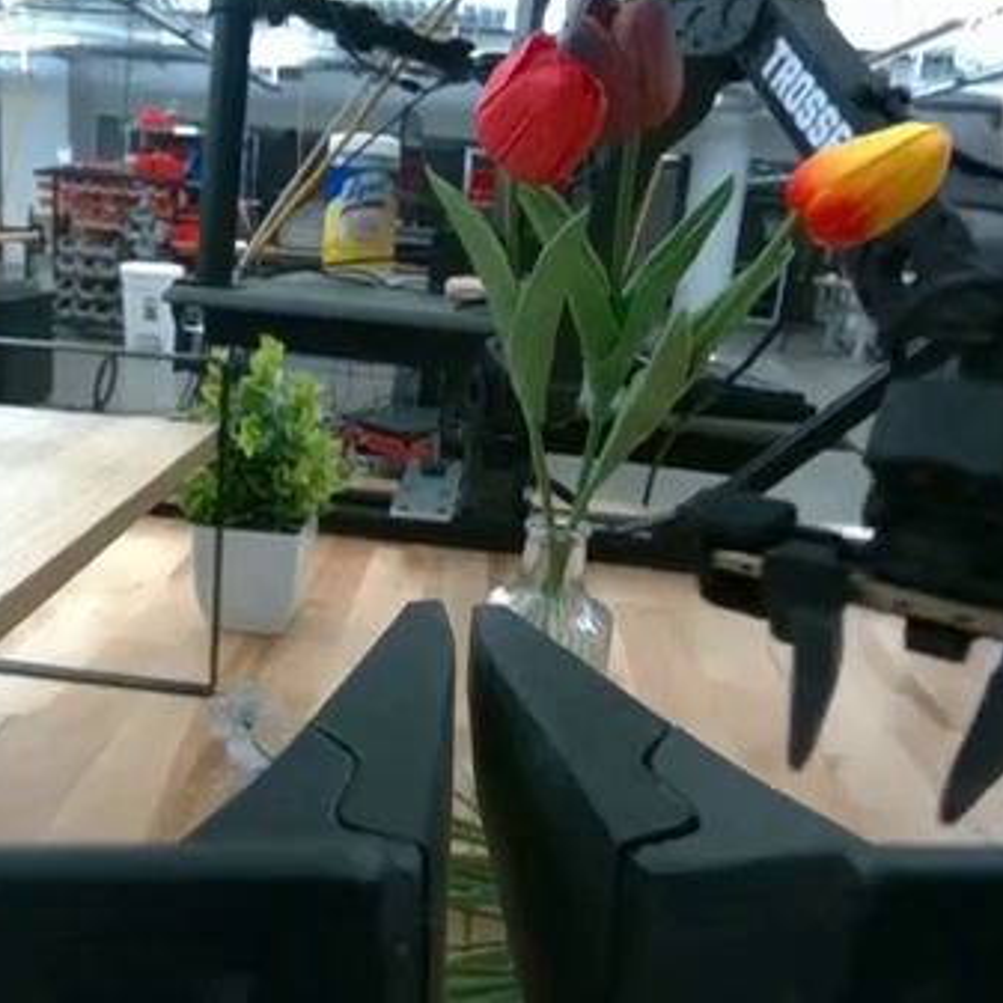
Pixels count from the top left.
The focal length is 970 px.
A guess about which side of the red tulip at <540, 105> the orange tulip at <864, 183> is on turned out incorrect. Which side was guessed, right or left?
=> Left
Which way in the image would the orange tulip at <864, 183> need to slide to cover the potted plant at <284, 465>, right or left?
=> Left
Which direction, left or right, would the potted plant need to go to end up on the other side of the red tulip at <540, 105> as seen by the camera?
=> Right
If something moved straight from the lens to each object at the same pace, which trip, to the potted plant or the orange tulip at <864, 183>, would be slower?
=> The potted plant
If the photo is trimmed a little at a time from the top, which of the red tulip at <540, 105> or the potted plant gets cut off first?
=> The red tulip
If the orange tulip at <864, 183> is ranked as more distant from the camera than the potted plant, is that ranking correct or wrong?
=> Wrong
